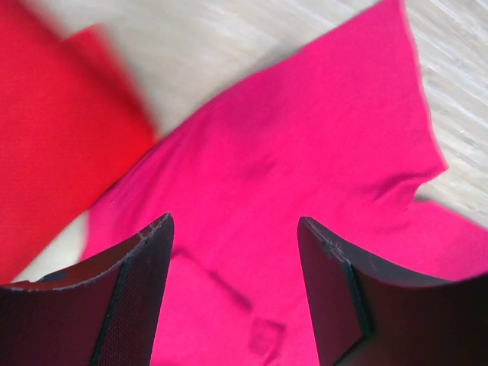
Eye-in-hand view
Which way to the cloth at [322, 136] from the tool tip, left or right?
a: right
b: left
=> a: right
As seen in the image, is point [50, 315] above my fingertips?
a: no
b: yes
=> a: no
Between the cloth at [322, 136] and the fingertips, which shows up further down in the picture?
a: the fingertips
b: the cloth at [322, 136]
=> a: the fingertips
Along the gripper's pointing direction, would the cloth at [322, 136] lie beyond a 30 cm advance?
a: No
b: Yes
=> a: No
